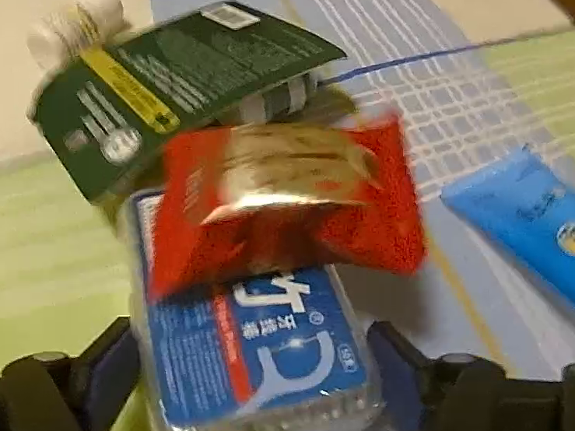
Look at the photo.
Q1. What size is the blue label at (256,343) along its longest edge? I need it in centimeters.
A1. 4.6 cm.

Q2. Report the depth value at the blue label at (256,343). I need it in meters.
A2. 0.131 m.

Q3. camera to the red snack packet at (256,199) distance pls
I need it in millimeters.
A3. 130 mm.

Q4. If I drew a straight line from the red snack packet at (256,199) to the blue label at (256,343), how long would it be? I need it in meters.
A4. 0.033 m.

